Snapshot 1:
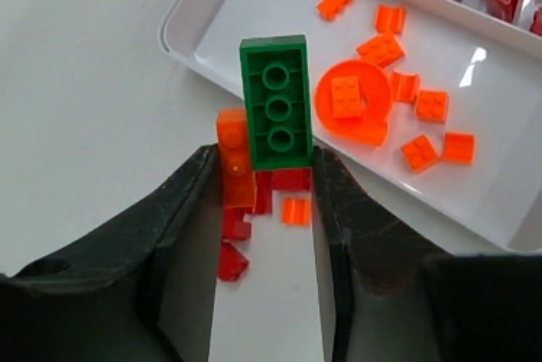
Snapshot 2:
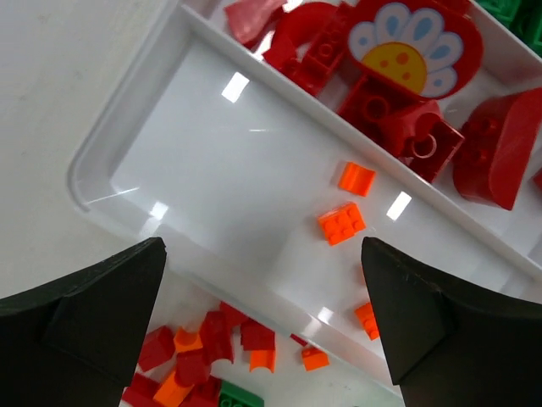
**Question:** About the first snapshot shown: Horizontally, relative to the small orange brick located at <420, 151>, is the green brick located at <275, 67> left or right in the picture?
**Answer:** left

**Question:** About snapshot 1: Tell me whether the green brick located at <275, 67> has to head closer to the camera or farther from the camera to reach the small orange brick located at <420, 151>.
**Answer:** farther

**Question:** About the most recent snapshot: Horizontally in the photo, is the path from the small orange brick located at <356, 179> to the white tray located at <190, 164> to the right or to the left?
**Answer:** left

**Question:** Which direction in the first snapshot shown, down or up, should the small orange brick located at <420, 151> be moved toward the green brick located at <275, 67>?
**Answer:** up

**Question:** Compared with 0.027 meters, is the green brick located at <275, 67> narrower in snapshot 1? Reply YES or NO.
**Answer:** YES

